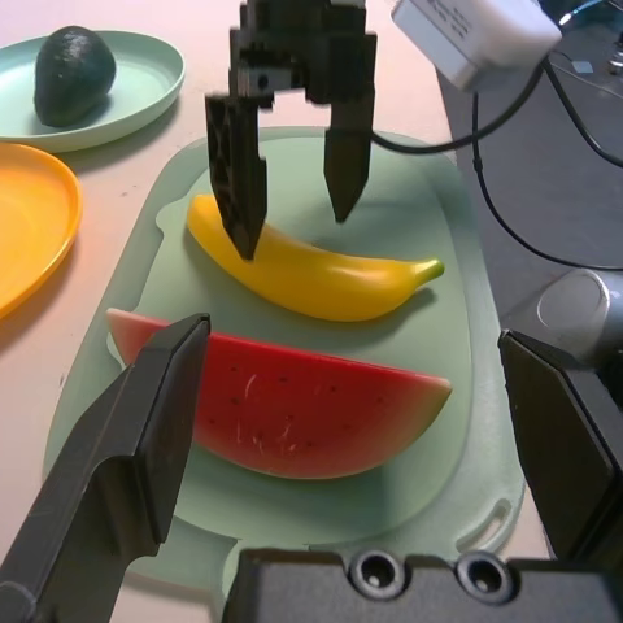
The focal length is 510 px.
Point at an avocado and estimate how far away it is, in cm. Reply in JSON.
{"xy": [74, 74], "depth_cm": 36.3}
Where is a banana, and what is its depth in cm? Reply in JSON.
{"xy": [312, 269], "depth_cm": 24.0}
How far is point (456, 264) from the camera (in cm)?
26.6
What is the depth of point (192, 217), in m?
0.278
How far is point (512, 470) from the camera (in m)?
0.190
